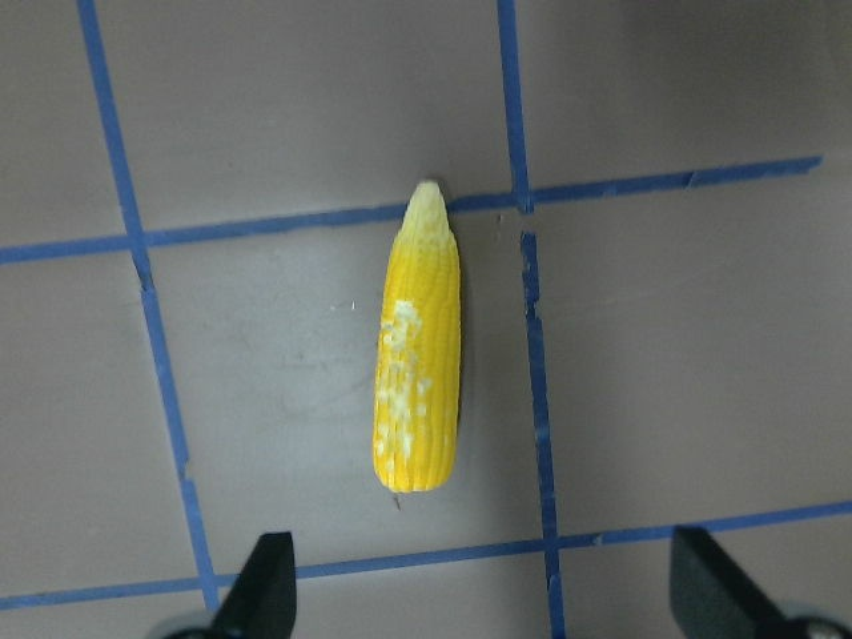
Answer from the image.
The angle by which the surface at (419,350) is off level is 11 degrees.
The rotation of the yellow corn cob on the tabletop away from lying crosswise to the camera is 89 degrees.
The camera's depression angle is 77 degrees.
